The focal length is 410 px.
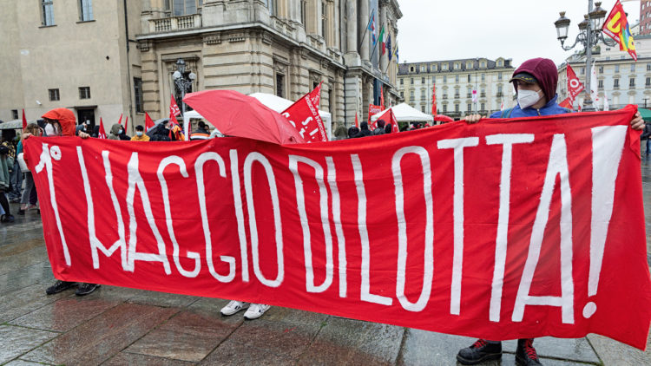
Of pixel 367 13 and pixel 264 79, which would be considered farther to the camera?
pixel 367 13

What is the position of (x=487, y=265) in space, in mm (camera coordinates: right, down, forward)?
(1125, 576, 2846)

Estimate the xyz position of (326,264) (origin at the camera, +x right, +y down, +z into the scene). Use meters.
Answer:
(0.01, 0.67, 3.35)

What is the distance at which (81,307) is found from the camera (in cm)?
404

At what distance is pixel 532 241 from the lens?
2.75 meters

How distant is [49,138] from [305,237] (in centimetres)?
306

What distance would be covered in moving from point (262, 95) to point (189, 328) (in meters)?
8.57

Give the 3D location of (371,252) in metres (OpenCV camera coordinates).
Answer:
(0.36, 0.55, 3.21)

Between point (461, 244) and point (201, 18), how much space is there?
67.8 ft

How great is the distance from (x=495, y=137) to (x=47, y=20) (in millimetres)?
25898

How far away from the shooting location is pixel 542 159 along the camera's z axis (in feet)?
9.02

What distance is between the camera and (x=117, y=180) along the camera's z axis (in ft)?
13.4

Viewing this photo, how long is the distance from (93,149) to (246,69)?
16.2 metres

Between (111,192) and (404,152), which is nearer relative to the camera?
(404,152)

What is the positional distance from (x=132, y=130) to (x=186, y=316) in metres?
19.9

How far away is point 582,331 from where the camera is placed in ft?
8.86

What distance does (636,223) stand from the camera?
8.38ft

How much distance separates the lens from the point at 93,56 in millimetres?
20469

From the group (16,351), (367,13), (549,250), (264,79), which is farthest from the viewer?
(367,13)

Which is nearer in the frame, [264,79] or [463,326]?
[463,326]

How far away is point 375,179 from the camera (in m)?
3.18

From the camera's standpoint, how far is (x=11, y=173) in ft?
38.3

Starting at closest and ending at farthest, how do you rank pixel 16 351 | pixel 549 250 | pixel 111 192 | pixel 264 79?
pixel 549 250 < pixel 16 351 < pixel 111 192 < pixel 264 79
